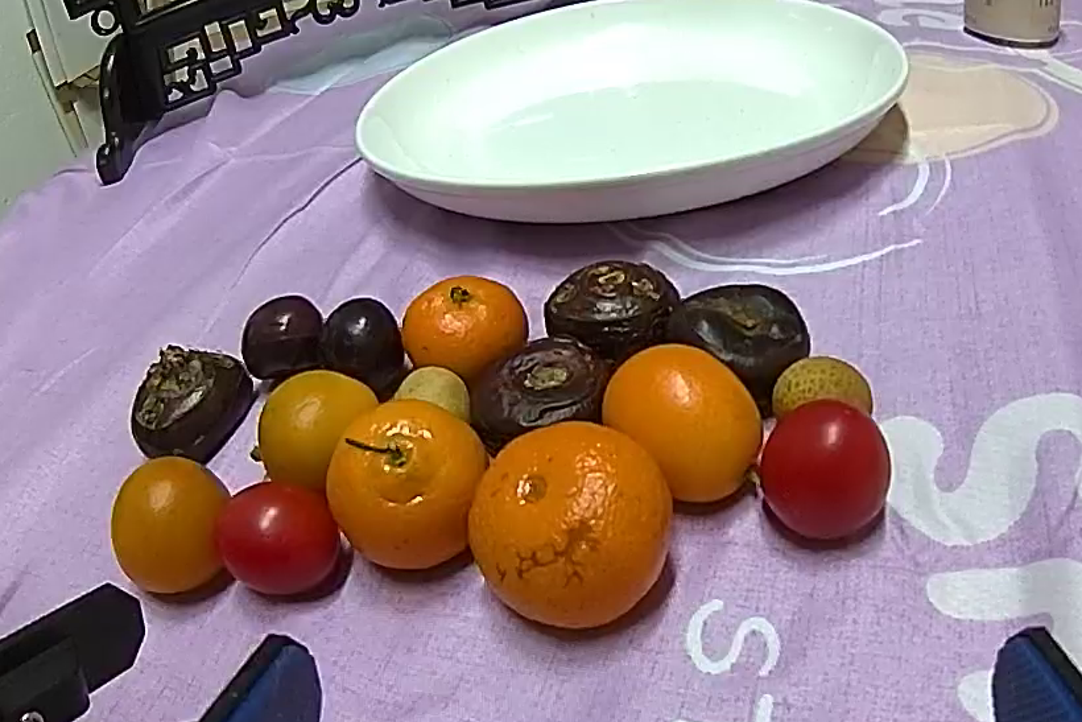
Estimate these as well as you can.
Input: If the big mandarin located at 572,514 were exchanged with the red tomato located at 827,459, would the big mandarin located at 572,514 have to travel rightward in the camera's view?
Output: Yes
Input: If this photo were mirrored left-to-right, would the big mandarin located at 572,514 then appear to the left of the red tomato located at 827,459?
Output: No
